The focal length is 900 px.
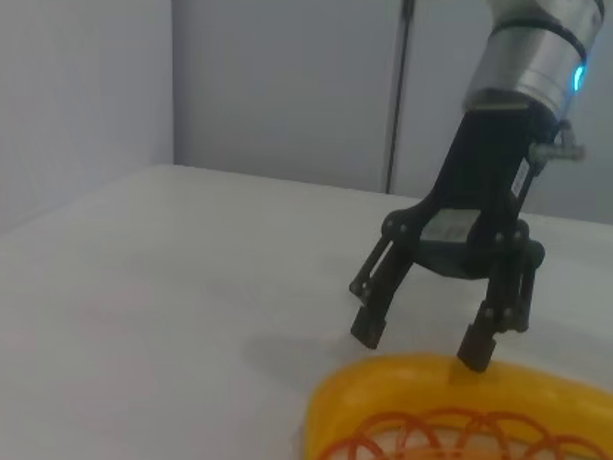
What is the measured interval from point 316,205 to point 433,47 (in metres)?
0.193

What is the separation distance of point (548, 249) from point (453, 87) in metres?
0.213

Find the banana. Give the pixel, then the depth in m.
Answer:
(553, 401), 0.452 m

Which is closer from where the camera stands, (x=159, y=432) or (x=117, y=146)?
(x=159, y=432)

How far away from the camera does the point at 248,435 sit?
1.479 feet

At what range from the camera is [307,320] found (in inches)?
23.14

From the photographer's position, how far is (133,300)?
0.605 m

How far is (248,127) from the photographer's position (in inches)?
37.42

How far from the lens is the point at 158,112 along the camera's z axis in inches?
36.18

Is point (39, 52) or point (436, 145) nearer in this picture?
point (39, 52)

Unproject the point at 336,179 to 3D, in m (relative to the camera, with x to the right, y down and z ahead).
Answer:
(0.031, -0.053, 0.939)

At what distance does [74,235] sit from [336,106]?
31.9 centimetres

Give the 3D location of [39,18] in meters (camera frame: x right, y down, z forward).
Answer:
(-0.209, -0.165, 0.706)

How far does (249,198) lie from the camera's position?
2.765 feet

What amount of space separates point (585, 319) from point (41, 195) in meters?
0.441

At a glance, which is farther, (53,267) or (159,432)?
(53,267)

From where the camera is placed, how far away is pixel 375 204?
839 millimetres

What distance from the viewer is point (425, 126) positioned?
0.896m
